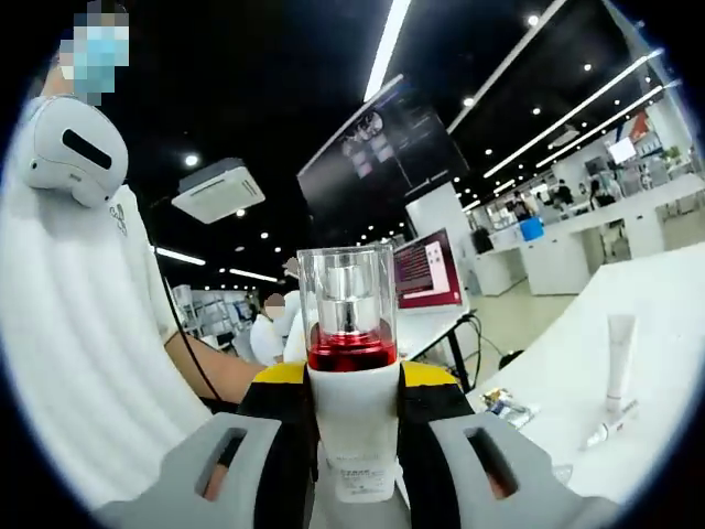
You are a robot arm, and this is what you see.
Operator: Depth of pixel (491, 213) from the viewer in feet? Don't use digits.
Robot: fifteen feet
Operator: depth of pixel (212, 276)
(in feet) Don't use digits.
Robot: sixteen feet
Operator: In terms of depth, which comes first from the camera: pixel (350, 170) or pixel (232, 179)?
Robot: pixel (350, 170)
